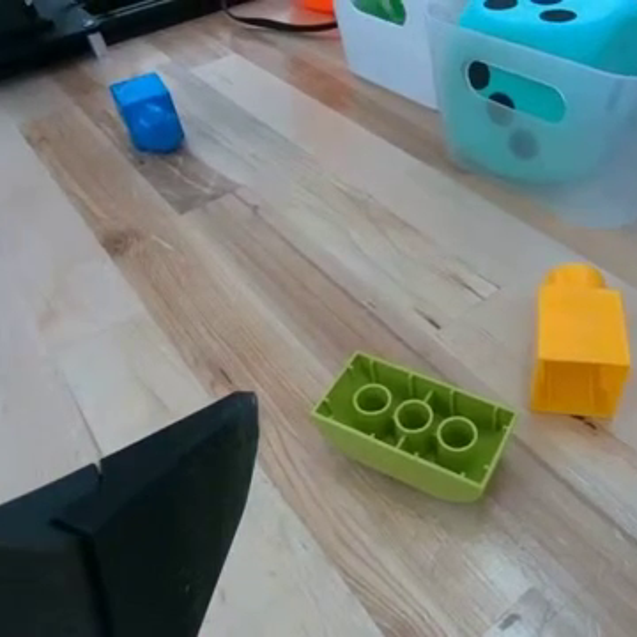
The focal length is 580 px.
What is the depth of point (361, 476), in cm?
20.6
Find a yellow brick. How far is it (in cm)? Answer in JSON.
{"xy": [577, 342], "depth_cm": 20.2}
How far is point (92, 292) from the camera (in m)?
0.283
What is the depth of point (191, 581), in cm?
8.2
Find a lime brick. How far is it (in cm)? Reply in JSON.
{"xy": [413, 425], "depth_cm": 20.1}
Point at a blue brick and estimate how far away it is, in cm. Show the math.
Position in the image: (145, 112)
Edges: (134, 76), (162, 152)
Size in the image = √((162 − 134)² + (152 − 76)²) = 81 px
Actual size ≈ 5.1 cm
Distance = focal length × actual size / size in the image = 580 × 5.1 / 81 = 36.5 cm
